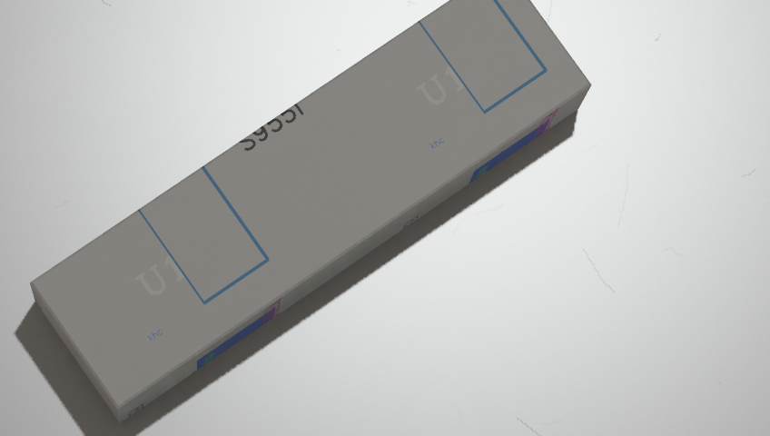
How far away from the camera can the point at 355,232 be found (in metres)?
1.005

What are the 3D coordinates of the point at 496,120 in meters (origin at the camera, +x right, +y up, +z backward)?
(0.036, 0.032, -1.015)

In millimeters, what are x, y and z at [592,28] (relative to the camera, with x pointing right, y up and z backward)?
(70, 64, -1061)

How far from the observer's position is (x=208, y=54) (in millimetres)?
1051

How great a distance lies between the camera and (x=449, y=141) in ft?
3.323

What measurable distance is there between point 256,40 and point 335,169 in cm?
6.8

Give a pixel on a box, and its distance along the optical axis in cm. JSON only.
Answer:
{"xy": [307, 195], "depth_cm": 100.6}

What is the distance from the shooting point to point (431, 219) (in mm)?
1045

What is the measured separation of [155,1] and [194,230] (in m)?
0.093

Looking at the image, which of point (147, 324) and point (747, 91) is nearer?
point (147, 324)

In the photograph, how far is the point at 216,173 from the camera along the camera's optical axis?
1006mm

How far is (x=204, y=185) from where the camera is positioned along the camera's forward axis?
3.297 ft

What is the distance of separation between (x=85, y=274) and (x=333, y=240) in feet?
0.262

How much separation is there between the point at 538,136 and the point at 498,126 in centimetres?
4.1

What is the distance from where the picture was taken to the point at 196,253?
3.283 feet

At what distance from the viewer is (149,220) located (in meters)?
1.002
